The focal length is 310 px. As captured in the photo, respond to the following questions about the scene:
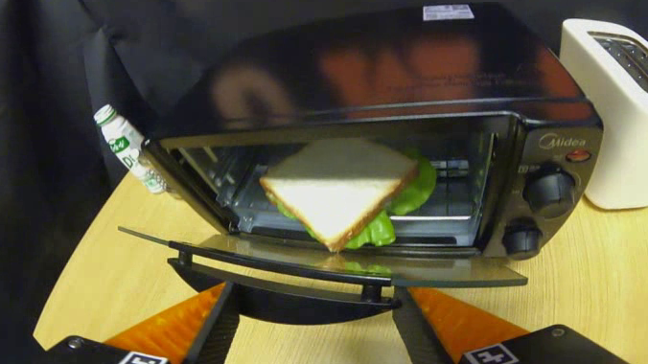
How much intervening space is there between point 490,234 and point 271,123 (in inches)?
6.97

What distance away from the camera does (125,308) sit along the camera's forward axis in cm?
32.6

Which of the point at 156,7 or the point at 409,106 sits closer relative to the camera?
the point at 409,106

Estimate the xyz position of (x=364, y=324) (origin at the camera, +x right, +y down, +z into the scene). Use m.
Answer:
(0.036, 0.141, 0.244)

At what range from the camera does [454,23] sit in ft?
0.72

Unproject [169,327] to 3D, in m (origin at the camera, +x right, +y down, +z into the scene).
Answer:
(-0.059, 0.067, 0.100)

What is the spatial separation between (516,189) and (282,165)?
18.3cm

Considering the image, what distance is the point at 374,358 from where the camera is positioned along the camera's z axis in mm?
222

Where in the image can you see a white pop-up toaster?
(635, 110)

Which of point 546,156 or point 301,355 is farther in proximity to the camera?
point 301,355

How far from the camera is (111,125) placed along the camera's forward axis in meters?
0.37

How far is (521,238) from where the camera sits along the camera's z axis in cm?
18.6

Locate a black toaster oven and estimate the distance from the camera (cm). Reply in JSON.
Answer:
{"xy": [395, 81], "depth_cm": 17.3}

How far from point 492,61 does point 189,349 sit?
228 millimetres

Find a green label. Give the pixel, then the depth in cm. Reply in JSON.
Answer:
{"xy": [128, 147], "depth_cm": 39.3}

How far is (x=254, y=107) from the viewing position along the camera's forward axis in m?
0.20

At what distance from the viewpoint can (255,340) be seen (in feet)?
0.85

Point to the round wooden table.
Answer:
(625, 262)

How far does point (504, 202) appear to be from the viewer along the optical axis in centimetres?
17.3

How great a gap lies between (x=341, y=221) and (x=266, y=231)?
11.9 centimetres

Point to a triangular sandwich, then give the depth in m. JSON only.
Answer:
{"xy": [337, 188], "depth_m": 0.231}

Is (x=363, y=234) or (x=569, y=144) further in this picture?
(x=363, y=234)
